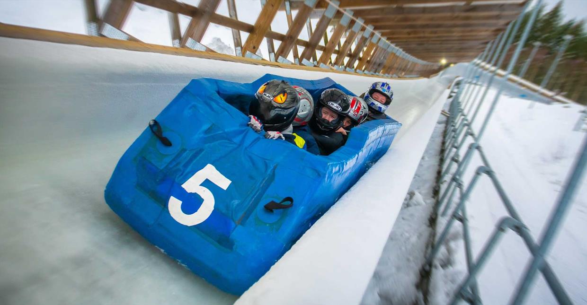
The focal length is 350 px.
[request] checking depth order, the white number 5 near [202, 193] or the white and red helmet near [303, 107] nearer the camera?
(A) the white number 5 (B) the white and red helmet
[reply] A
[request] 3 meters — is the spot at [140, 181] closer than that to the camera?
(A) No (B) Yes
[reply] B
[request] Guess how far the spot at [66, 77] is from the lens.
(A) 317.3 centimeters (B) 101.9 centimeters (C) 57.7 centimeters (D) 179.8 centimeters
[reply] D
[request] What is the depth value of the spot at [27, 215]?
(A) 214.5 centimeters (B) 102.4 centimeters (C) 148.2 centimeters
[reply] C
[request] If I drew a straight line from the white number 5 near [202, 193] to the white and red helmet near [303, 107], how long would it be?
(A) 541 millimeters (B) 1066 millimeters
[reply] B
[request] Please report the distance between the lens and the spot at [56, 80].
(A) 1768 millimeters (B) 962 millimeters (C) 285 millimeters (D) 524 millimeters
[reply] A
